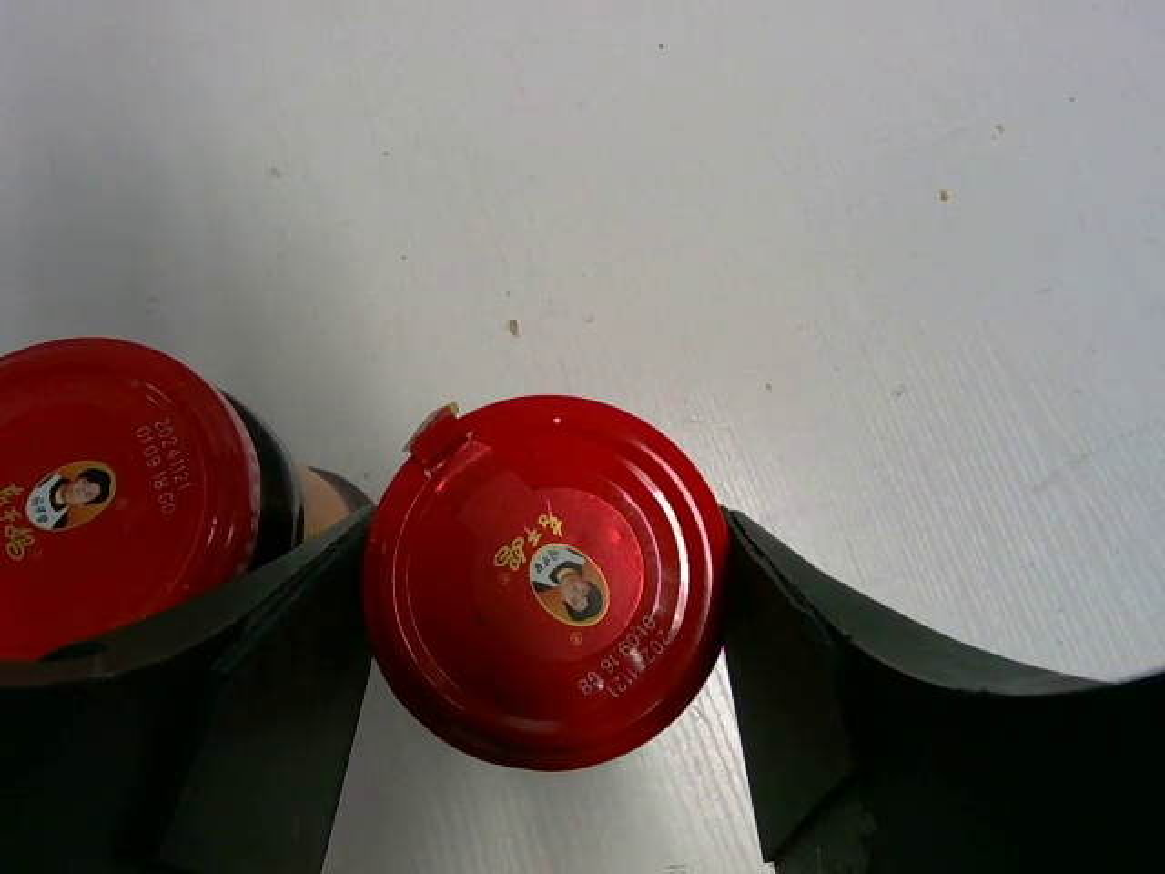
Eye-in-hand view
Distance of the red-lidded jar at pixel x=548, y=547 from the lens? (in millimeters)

120 millimeters

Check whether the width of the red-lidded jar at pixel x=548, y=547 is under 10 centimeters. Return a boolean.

true

